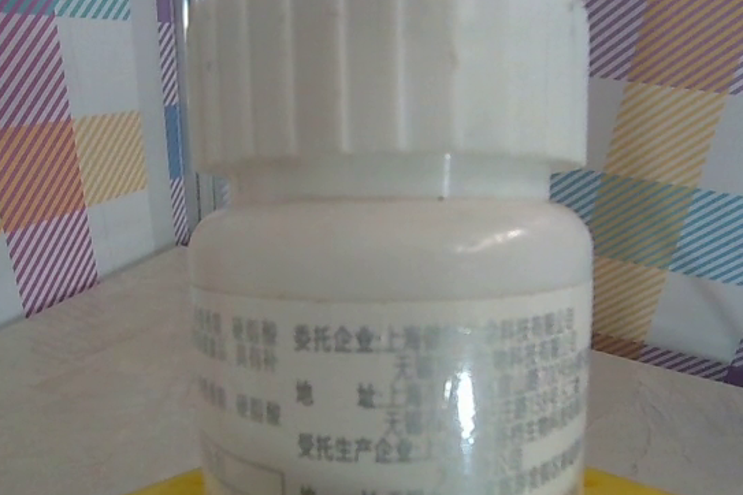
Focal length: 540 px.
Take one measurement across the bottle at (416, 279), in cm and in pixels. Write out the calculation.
Real span ≈ 4.1 cm
Opposite edges: (190, 281), (591, 279)
Apparent span = sqrt((591 - 190)^2 + (281 - 279)^2) = 401 px
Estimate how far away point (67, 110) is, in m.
0.502
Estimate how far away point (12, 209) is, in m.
0.468
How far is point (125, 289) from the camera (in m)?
0.559
